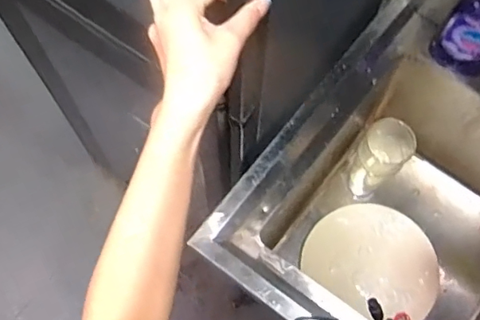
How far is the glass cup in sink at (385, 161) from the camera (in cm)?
93.4
